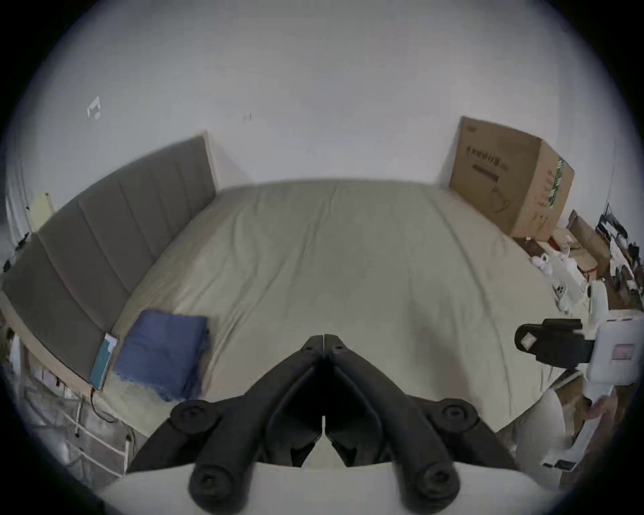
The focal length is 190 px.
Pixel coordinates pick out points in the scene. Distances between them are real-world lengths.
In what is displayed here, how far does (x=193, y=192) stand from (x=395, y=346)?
3.264ft

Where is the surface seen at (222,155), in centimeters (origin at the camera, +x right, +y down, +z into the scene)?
(-58.3, -60.2, 90.7)

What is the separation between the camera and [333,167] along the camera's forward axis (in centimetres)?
100.7

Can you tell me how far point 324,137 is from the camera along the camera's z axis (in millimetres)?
895

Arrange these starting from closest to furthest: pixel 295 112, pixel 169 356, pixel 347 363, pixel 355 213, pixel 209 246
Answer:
pixel 347 363
pixel 169 356
pixel 209 246
pixel 355 213
pixel 295 112

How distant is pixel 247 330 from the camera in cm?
34.0

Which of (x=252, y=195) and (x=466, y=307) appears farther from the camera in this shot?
(x=252, y=195)

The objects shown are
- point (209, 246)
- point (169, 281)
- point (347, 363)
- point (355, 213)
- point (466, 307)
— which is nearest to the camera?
point (347, 363)

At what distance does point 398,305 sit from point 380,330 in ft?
0.25

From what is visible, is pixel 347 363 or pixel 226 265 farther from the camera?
pixel 226 265

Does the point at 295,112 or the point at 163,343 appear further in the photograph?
the point at 295,112

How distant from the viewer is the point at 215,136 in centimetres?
83.0

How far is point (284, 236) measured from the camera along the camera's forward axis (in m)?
0.58

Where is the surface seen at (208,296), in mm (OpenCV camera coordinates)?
(-275, 92, 404)

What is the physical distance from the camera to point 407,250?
0.52 metres

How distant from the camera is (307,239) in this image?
56.5 cm

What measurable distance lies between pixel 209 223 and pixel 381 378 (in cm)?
81.7

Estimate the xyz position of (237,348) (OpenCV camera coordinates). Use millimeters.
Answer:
(-158, 169, 309)

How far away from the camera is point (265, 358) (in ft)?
0.98

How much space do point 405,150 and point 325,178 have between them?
1.650 feet

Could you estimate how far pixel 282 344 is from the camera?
1.054 feet

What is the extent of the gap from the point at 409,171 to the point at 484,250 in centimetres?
71.0

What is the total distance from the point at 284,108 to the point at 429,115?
0.81 metres
